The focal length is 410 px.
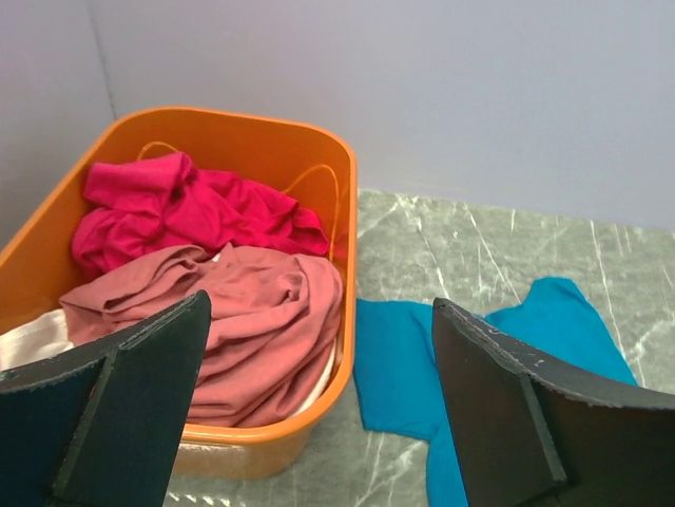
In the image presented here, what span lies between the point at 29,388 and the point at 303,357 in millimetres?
243

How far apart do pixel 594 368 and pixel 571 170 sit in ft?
1.09

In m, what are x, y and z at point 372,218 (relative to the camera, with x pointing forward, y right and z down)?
(0.664, 0.059, -0.061)

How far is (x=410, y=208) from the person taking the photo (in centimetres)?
69.6

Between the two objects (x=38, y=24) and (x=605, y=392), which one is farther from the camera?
(x=38, y=24)

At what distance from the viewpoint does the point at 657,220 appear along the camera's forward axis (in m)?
0.75

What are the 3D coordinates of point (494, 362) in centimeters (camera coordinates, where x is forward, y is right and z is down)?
(9.0, 3.5, 2.3)

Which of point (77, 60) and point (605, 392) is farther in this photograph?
point (77, 60)

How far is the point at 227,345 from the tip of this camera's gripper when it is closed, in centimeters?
16.5

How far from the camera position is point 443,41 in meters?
0.55

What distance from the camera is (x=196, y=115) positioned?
49.4cm

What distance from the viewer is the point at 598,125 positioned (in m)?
0.62

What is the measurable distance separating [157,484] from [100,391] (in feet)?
0.14

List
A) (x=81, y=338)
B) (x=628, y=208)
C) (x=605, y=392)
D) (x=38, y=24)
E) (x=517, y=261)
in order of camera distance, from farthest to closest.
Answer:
(x=628, y=208), (x=517, y=261), (x=38, y=24), (x=81, y=338), (x=605, y=392)

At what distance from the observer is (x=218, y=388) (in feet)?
0.91

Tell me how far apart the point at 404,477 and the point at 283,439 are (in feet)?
0.67

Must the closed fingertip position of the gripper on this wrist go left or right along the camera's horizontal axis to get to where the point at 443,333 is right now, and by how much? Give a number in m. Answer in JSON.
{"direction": "right", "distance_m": 0.041}

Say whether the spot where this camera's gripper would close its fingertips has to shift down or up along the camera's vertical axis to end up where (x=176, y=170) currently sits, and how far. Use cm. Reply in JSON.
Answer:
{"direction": "up", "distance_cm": 10.9}

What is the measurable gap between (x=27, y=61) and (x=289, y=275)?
383mm

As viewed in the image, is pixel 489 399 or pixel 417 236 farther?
pixel 417 236

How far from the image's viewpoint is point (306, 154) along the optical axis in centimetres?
52.6

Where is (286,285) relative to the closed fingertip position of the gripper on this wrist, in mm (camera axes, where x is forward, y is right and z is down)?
(170, -32, 5)

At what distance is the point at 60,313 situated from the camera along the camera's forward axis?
364 millimetres

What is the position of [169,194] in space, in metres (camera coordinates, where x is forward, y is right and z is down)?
(0.435, -0.176, -0.065)

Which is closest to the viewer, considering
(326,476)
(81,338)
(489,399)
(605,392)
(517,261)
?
(605,392)

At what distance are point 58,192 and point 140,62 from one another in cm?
30.3

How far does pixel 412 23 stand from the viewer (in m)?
0.53
